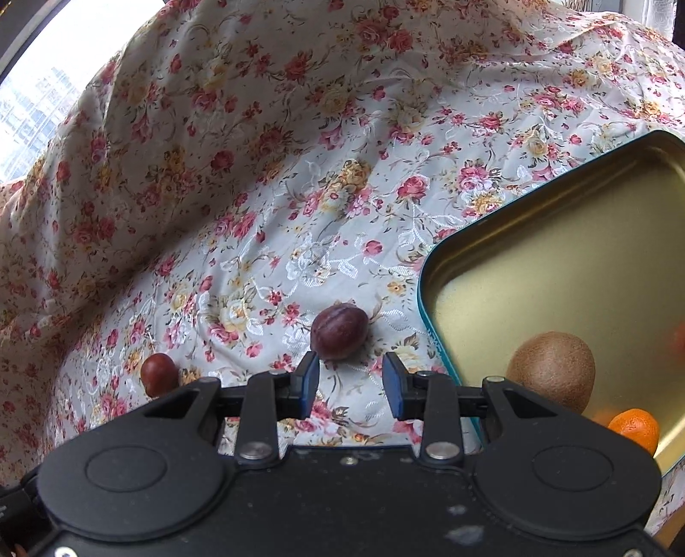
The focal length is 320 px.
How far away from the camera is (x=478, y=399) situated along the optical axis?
8.4cm

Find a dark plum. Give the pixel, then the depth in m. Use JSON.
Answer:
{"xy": [338, 331], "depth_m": 0.188}

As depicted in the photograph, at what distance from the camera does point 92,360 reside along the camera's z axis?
286mm

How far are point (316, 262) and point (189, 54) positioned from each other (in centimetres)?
21.8

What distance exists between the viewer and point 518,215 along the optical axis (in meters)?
0.196

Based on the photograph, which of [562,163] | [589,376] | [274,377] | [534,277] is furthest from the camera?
[562,163]

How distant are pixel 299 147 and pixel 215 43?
0.132 m

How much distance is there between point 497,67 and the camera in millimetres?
266

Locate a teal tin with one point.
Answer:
(433, 334)

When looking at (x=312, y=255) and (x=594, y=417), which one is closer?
(x=594, y=417)

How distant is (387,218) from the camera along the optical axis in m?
0.242

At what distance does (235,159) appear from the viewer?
287 mm

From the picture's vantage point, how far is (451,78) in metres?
0.287

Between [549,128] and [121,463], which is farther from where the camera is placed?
[549,128]

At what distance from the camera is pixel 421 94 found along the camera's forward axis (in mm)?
277

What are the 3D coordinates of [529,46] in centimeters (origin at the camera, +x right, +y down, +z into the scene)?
(22.8, -29.8, 27.7)

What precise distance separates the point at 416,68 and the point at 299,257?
0.221 metres

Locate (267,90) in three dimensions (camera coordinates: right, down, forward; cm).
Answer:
(-7.6, -17.2, 24.6)

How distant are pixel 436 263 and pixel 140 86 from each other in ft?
0.975
